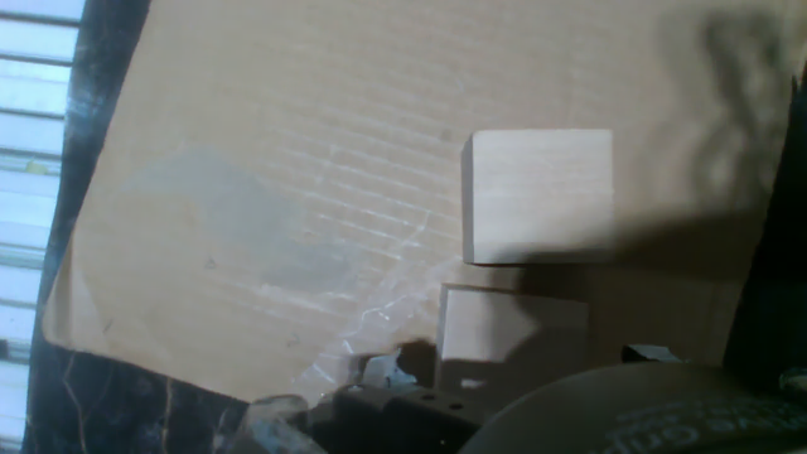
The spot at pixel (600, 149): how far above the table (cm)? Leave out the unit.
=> 5.2
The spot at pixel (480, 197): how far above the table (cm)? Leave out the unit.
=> 5.3
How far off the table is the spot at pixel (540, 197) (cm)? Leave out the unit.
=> 5.2
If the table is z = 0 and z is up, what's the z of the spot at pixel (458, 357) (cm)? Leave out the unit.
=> 5.7
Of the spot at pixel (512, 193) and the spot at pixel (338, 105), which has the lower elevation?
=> spot at pixel (338, 105)
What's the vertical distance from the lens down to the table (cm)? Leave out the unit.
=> 26.0
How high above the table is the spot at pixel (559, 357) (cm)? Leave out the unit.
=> 5.6
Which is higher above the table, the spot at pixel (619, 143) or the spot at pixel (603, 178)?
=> spot at pixel (603, 178)
